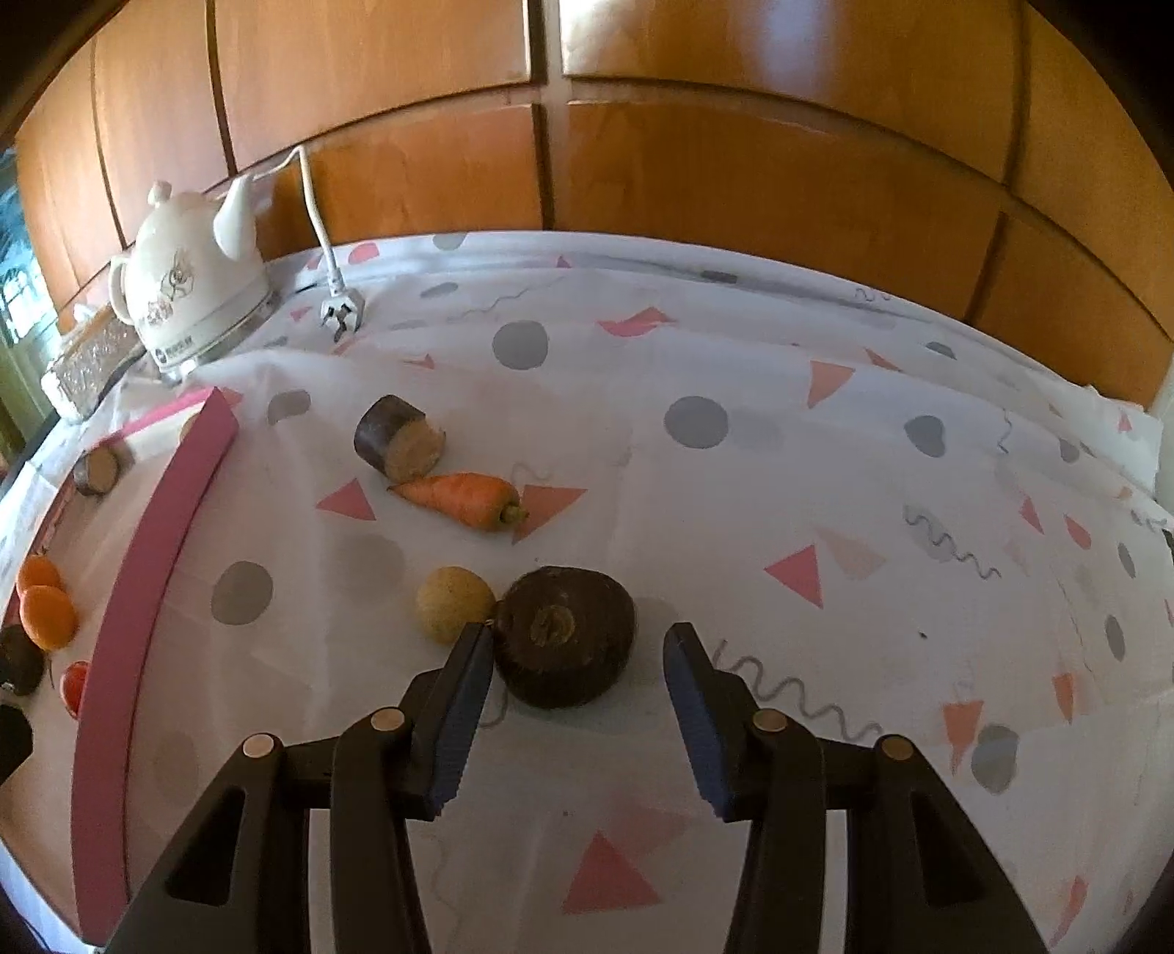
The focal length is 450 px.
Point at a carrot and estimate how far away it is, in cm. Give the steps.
Position in the image: (463, 500)
Edge pixels: (455, 521), (463, 472)
Apparent size = √((463 − 455)² + (521 − 472)²) = 50 px
True size ≈ 1.8 cm
Depth = focal length × true size / apparent size = 450 × 1.8 / 50 = 16.2 cm
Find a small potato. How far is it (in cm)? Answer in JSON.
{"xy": [453, 604], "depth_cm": 13.0}
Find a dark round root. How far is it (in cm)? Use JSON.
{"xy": [563, 635], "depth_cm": 11.9}
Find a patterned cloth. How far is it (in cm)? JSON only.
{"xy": [844, 514], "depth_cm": 17.0}
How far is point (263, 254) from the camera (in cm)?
37.0
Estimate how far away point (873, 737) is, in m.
0.11
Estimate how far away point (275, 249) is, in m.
0.36
